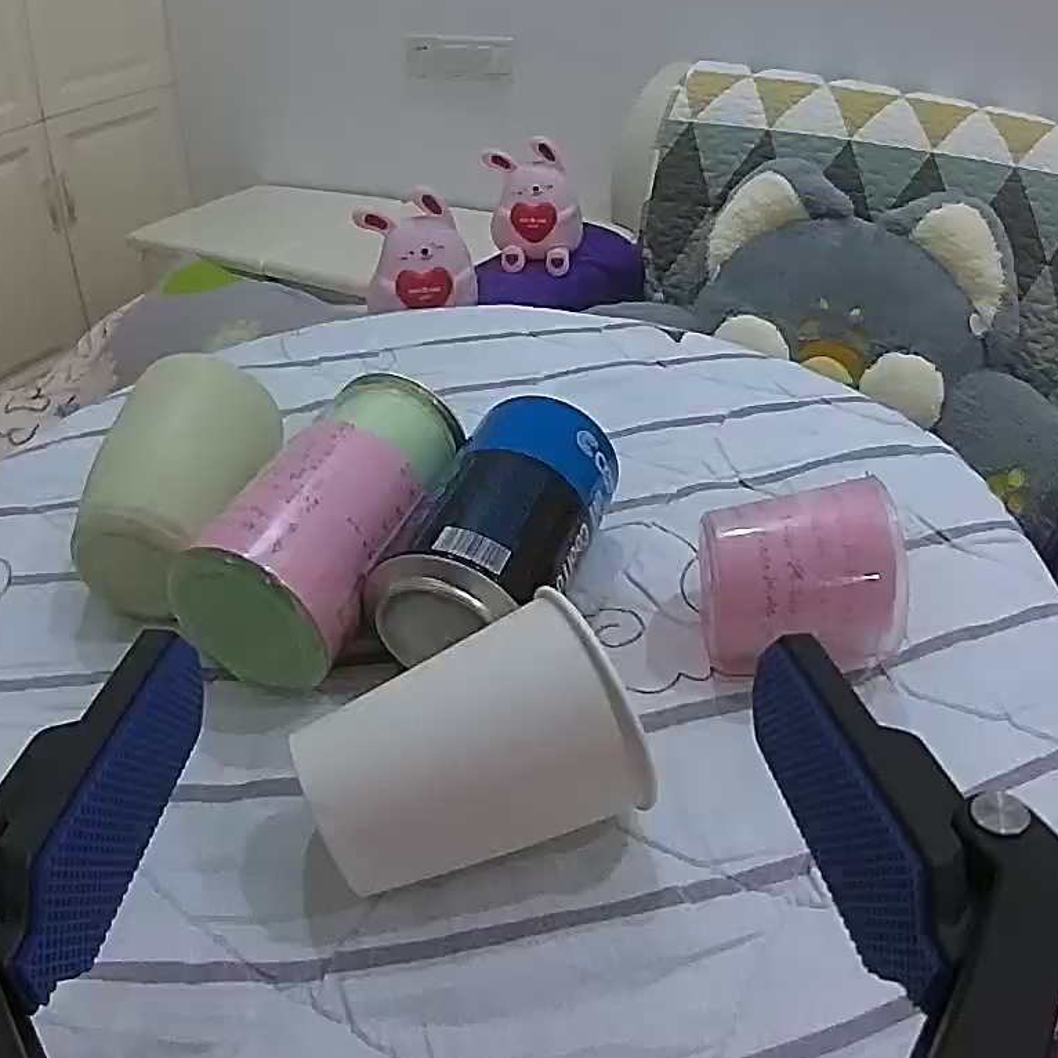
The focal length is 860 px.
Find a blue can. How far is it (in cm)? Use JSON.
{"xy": [507, 526], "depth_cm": 28.5}
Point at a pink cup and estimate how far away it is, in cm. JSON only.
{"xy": [815, 564], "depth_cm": 26.7}
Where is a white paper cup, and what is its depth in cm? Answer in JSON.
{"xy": [515, 739], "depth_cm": 20.6}
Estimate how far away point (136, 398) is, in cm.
36.2
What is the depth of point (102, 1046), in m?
0.170
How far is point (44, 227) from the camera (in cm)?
181.6
